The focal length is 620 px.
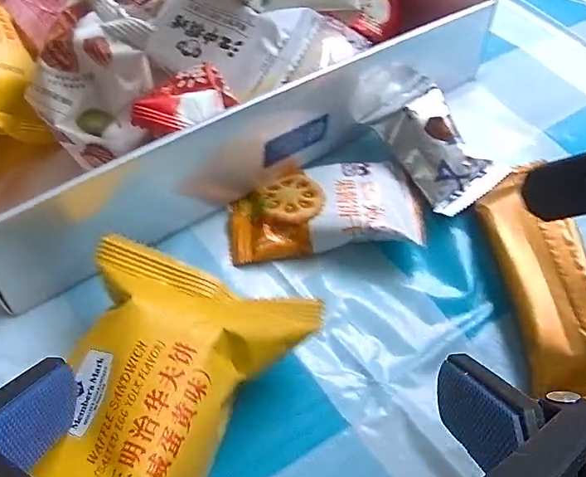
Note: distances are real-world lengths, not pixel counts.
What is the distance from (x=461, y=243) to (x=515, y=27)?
0.605ft

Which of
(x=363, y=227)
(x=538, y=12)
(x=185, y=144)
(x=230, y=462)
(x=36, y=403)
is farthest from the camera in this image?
(x=538, y=12)

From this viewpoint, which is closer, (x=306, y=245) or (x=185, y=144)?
(x=185, y=144)

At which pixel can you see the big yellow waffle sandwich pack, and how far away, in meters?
[161,406], 0.144 meters

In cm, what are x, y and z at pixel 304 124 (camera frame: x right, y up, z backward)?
(0.5, 4.3, -23.5)

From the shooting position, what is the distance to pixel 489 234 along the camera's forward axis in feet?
0.75

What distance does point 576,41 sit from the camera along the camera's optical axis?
1.125 feet

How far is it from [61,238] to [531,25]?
0.30 metres

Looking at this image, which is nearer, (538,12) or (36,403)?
(36,403)

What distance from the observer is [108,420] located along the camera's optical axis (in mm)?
142

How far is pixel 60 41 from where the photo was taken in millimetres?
216

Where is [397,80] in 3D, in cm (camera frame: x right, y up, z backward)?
(4.5, 6.8, -25.8)

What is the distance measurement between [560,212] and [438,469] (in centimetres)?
8.8

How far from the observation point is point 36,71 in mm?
222

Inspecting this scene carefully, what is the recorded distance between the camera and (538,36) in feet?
1.12

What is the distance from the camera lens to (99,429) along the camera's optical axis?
140 millimetres

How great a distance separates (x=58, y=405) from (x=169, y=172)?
10.2cm

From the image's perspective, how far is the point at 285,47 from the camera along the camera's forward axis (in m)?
0.27
